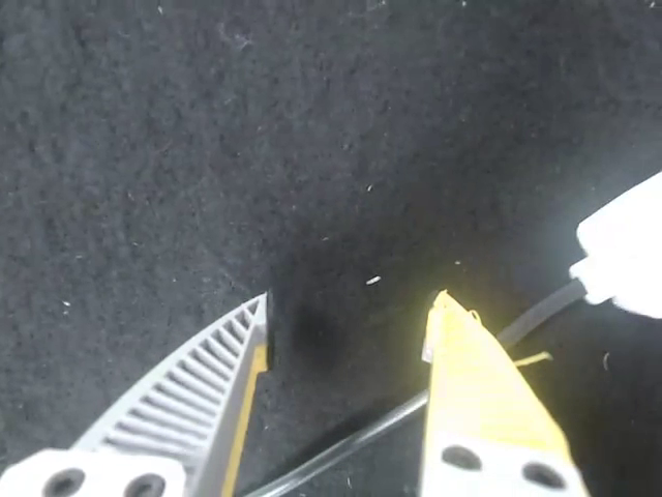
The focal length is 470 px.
Guess how far the spot at (477, 163) is from the lens. Report lengths in cm. Roughly is fine.
Answer:
13 cm
Compute the depth of the spot at (79, 194) in camera coordinates. Report lengths in cm. Roughly is fine.
Answer:
13 cm
So how far is the spot at (369, 235) from the spot at (79, 194), in cm? Roughly is fine.
Answer:
8 cm
